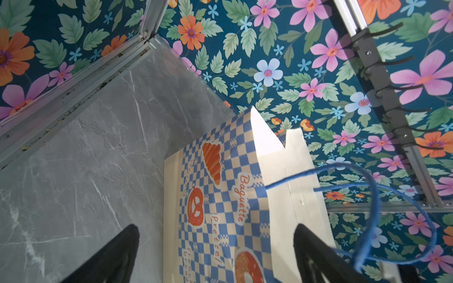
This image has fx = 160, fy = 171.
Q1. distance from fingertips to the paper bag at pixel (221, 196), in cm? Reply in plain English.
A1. approx 11 cm

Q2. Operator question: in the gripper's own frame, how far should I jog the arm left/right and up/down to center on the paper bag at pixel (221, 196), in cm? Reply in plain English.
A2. It's 1 cm to the right and 6 cm down.

